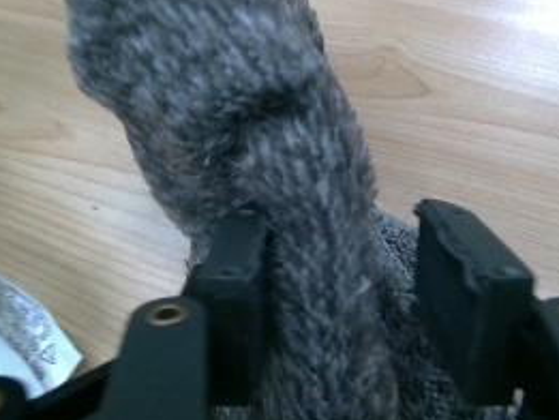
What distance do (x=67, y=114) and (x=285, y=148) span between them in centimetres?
13.9

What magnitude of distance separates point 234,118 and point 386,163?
81 millimetres

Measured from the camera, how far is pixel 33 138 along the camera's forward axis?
7.52 inches

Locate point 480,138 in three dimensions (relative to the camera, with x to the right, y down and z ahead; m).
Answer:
(0.069, -0.025, 0.156)

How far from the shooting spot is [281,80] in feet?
0.289

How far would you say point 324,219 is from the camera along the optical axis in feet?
0.285

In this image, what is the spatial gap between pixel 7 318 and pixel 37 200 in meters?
0.049

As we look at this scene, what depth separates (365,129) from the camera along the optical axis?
16.6cm

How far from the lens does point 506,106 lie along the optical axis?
0.160 meters

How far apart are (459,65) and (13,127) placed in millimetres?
179

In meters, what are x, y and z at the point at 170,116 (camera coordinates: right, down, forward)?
(-0.022, -0.019, 0.094)

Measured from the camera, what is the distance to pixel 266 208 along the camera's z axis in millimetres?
92

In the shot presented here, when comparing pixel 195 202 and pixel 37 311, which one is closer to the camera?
pixel 195 202

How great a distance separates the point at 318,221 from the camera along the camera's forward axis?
0.285 ft

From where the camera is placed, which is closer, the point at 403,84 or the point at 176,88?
the point at 176,88

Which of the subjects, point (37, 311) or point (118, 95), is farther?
point (37, 311)

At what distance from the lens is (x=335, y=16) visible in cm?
19.4

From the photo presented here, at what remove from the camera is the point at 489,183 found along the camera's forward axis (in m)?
0.148

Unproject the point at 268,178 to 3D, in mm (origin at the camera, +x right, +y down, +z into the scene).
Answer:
(-2, -6, 90)

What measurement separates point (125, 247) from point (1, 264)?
1.78 inches

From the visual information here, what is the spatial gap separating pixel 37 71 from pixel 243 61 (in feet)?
0.521

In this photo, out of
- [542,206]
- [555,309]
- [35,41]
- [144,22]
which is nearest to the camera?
[555,309]

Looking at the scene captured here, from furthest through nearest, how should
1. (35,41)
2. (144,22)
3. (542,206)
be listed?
(35,41) → (542,206) → (144,22)
